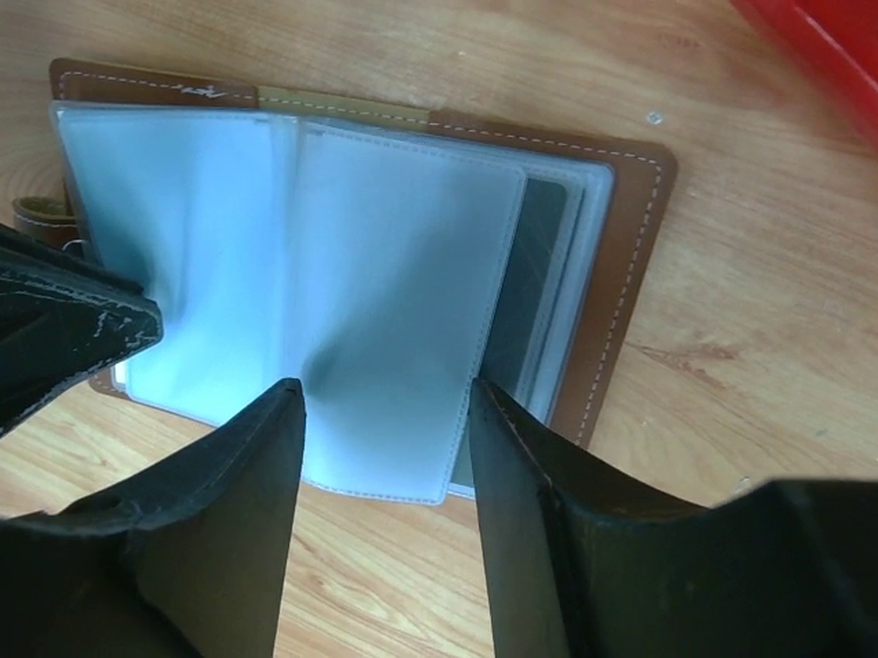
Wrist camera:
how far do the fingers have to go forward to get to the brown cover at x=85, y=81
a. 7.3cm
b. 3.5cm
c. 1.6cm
a
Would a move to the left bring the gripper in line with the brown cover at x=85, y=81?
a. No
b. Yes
b
